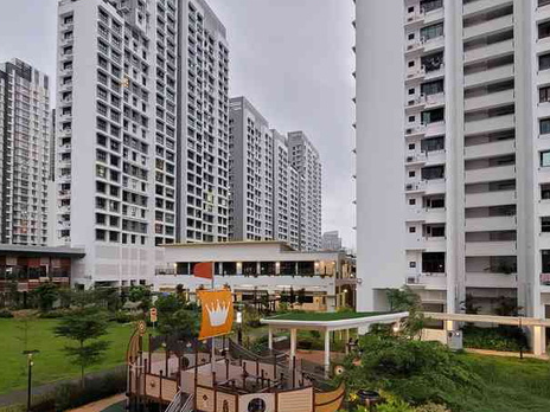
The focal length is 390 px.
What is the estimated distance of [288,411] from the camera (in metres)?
14.5

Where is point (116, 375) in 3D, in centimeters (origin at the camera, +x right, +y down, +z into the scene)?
(-928, 1005, 2178)

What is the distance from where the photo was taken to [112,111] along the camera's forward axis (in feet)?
208

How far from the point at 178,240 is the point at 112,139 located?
78.0ft

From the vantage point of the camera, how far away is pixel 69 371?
974 inches

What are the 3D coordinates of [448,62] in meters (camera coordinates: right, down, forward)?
(16.94, -13.57, 40.93)

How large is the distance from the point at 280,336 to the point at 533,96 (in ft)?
106

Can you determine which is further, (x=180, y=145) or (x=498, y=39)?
(x=180, y=145)

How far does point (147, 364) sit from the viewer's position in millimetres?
18793

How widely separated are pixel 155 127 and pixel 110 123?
11.5 meters

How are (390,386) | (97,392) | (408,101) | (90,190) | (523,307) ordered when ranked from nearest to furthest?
(390,386), (97,392), (523,307), (408,101), (90,190)

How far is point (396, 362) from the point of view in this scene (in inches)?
590

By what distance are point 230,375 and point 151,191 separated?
54.8m

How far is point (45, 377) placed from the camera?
23359mm

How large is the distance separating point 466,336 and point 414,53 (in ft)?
94.6

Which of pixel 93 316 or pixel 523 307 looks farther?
pixel 523 307

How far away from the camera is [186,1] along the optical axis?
8568cm

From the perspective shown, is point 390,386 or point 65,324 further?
point 65,324

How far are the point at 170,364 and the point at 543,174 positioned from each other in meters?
34.3

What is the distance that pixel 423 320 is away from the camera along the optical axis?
31.2 m

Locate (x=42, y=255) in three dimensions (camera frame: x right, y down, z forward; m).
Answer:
(-32.42, 7.25, 54.29)

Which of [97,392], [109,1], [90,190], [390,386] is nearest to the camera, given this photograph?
[390,386]

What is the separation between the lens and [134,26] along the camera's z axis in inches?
2754
